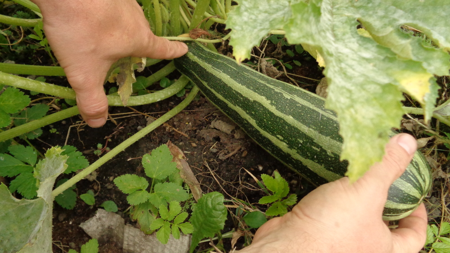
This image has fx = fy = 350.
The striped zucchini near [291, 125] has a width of 8.1 centimetres.
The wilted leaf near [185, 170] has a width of 1.6 centimetres.
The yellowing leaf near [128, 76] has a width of 2.7 centimetres.
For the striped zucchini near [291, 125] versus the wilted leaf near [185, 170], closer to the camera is the striped zucchini.
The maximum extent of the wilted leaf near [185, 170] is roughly 8.2 centimetres.
